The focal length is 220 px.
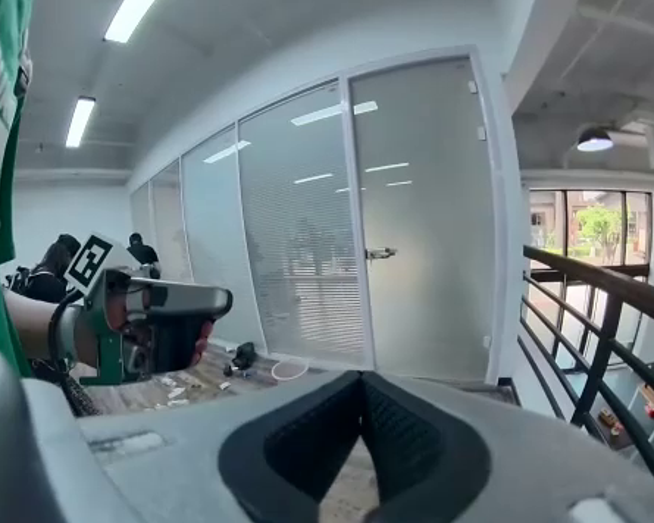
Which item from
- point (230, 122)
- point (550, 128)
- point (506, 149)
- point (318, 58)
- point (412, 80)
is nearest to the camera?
point (506, 149)

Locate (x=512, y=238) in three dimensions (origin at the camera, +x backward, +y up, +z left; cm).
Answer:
(-100.2, 13.2, -105.1)

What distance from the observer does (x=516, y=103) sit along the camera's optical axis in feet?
3.497

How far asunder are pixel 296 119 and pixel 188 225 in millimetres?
1776

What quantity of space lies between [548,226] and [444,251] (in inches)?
165.11

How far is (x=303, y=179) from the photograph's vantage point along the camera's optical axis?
63.59 inches

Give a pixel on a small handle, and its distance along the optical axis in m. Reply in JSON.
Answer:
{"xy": [381, 254], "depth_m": 1.458}

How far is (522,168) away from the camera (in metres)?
2.672

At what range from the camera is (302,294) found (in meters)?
1.808

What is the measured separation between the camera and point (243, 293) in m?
2.157

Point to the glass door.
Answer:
[419,221]

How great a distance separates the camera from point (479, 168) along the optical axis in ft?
3.489

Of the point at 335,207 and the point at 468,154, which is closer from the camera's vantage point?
the point at 468,154

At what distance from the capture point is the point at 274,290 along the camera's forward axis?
194.6cm

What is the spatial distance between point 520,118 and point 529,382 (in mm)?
4060

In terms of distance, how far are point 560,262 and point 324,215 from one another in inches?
57.20

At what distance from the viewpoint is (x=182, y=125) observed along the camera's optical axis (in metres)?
2.298

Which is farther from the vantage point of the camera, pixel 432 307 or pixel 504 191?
pixel 432 307

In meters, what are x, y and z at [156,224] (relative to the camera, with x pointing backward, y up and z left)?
(-2.936, 0.537, 2.533)
